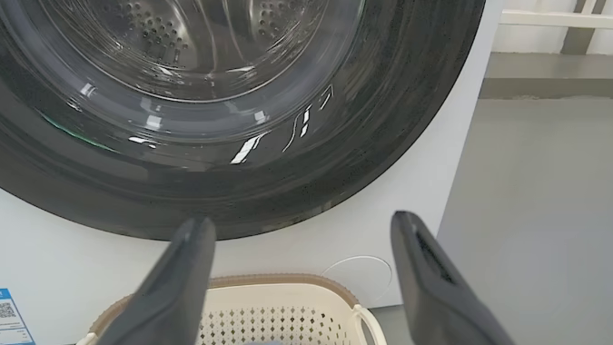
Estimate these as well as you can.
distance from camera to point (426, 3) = 348 millimeters.
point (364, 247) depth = 559 millimeters.
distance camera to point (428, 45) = 364 millimeters.
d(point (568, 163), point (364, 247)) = 750 millimeters.
